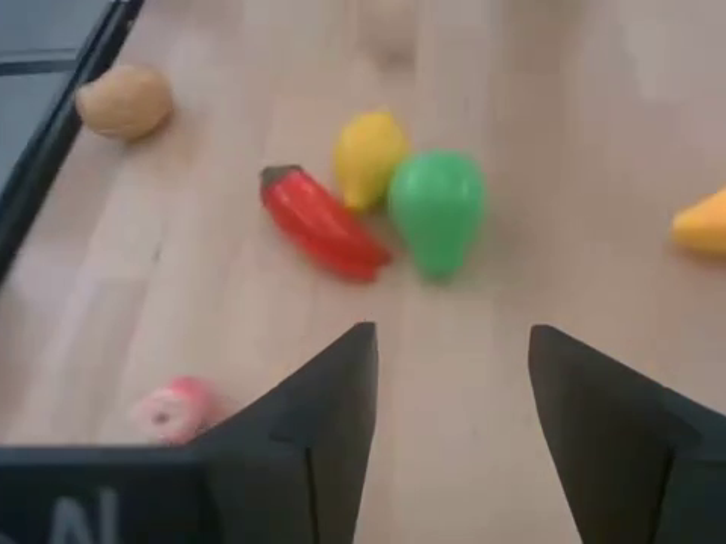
left or right: which way does the red pepper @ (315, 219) go to reach the small pink-red toy?
=> Left
As seen in the frame, should the red pepper be carried up or down to reach the small pink-red toy?
=> Down
With fingers that open to 2 centimetres, is the red pepper too wide for the gripper to close around it?
=> Yes
